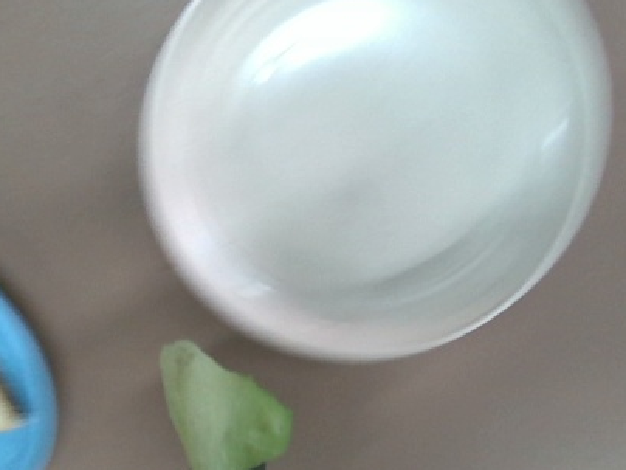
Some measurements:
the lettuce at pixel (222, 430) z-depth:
6 inches
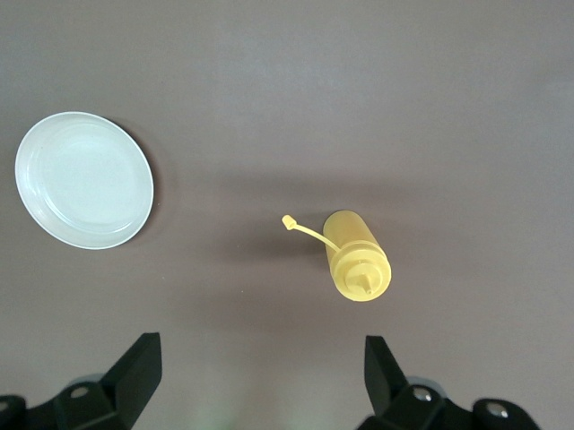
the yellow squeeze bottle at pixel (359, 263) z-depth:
14 inches
